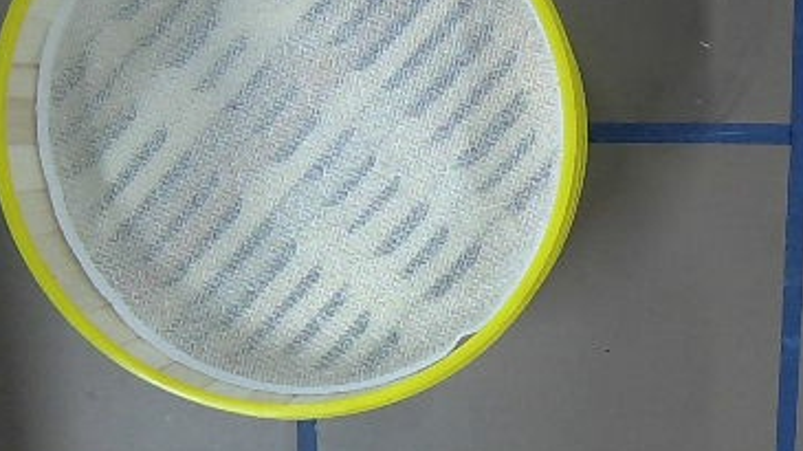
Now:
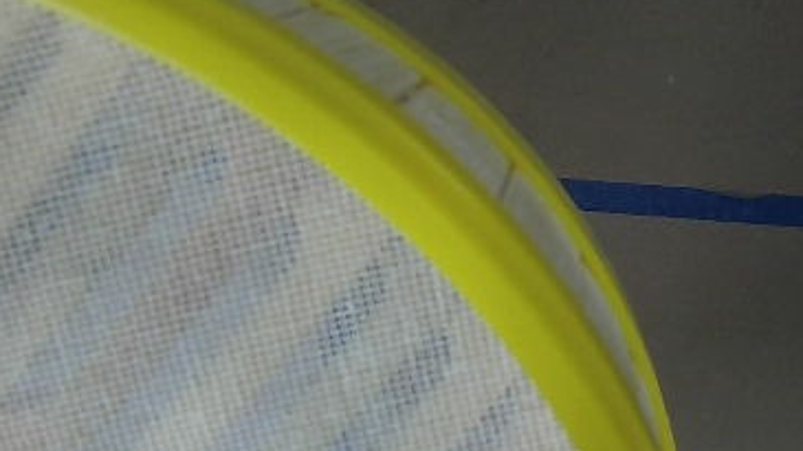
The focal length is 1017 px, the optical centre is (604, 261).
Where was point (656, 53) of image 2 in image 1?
out of view
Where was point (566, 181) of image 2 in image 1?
out of view
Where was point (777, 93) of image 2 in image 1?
out of view
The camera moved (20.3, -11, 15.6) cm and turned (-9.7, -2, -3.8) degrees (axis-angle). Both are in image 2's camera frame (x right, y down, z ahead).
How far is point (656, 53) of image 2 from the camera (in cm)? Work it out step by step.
Same point in image 1: out of view, so can't triangulate
Estimated depth ~ 30.2 cm
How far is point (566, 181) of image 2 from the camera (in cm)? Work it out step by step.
Same point in image 1: out of view, so can't triangulate
Estimated depth ~ 31.6 cm
